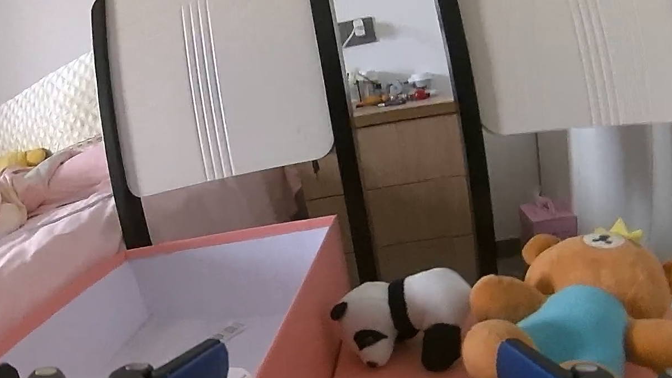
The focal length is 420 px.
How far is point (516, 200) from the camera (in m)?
1.355
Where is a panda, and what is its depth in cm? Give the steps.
Location: (376, 315)
Opposite edges: (330, 312), (464, 321)
Apparent size = sqrt((464 - 330)^2 + (321 - 312)^2) = 134 px
Real size: about 10.0 cm
Depth = focal length * real size / apparent size = 420 * 10.0 / 134 = 31.3 cm
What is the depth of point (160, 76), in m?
0.457
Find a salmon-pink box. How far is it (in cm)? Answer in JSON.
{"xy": [144, 305], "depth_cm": 52.6}
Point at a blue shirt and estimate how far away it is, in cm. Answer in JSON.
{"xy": [581, 323], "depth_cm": 21.4}
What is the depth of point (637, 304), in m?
0.226
